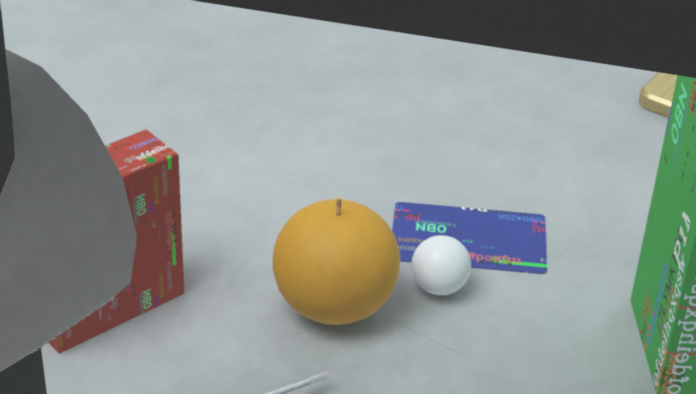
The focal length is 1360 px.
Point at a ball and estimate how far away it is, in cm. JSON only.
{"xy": [441, 265], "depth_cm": 69.7}
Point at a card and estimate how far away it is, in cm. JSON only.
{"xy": [478, 233], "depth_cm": 76.0}
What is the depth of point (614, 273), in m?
0.737
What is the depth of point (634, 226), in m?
0.773
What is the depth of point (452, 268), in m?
0.698
